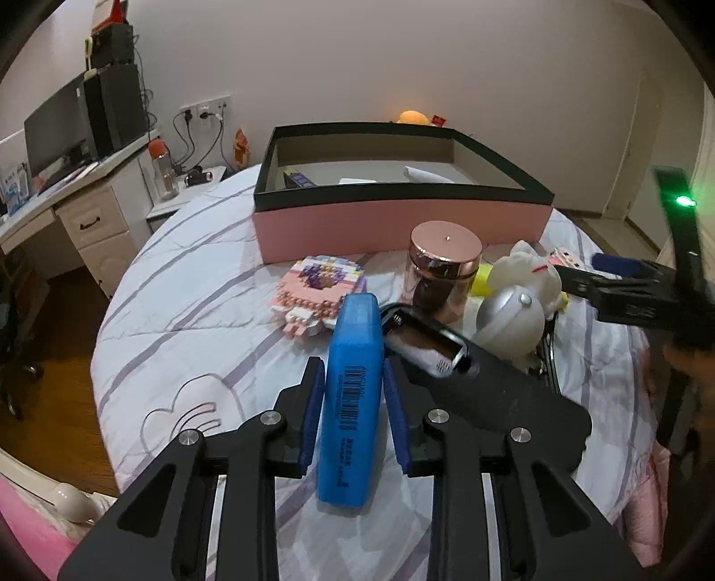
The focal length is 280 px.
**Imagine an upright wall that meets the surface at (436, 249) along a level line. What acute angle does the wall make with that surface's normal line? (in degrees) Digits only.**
5

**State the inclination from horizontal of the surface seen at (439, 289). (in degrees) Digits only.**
88

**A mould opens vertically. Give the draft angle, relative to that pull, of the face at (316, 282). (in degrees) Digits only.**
85

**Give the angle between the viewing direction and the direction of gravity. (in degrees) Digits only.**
45

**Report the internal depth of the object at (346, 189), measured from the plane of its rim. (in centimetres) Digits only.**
5

